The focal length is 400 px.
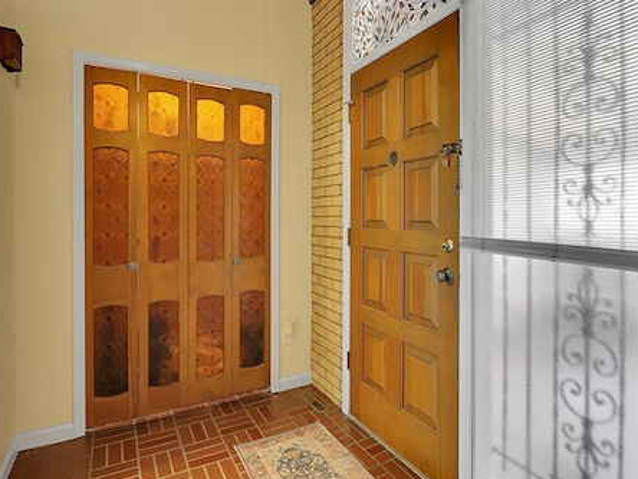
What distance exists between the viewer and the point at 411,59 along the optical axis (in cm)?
198

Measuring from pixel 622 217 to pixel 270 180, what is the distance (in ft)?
7.31

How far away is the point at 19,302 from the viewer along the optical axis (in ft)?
7.46

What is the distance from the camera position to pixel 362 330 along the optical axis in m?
2.49

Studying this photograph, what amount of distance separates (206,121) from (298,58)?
3.00ft

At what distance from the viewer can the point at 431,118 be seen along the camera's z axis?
187 cm

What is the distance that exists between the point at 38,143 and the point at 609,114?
2.73 m

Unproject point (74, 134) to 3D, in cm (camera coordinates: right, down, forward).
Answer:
(-144, -62, 233)

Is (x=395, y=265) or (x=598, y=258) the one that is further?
(x=395, y=265)

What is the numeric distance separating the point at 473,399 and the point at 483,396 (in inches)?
1.9

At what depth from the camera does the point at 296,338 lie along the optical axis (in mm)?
3129

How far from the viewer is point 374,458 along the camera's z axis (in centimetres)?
221

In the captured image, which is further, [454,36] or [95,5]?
[95,5]

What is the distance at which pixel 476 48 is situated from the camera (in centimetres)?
161

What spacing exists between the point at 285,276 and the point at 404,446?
1.41 meters

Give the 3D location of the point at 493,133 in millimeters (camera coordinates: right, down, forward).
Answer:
(710, -434, 1568)

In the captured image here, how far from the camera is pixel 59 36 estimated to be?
2.28m

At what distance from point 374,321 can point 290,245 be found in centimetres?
99

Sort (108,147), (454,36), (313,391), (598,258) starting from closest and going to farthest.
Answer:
(598,258) < (454,36) < (108,147) < (313,391)

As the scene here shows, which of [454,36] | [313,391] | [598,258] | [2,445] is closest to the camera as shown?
[598,258]

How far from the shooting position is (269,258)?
301 centimetres

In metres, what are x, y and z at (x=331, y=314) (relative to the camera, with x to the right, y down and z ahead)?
(0.09, 0.53, 2.88)

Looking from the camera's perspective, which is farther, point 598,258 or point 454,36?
point 454,36
